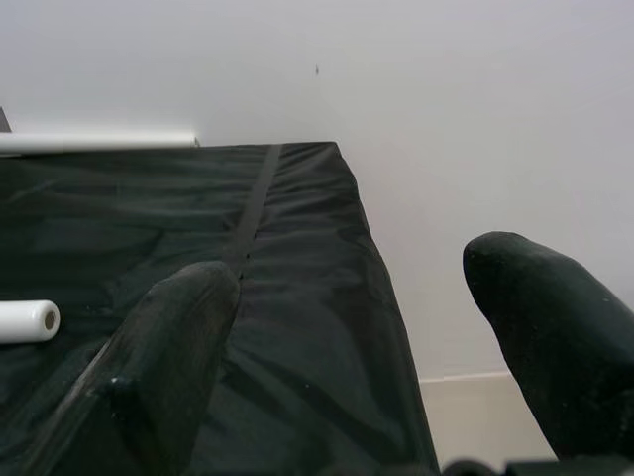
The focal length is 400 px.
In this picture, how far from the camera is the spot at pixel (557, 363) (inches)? 2.6 in
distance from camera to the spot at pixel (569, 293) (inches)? 2.8 in
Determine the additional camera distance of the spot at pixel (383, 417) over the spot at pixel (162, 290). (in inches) 3.9 in
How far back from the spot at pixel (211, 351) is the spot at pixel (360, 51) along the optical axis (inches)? 21.6 in
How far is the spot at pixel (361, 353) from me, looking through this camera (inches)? 8.5 in
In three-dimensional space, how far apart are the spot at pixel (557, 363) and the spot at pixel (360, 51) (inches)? 25.2 in
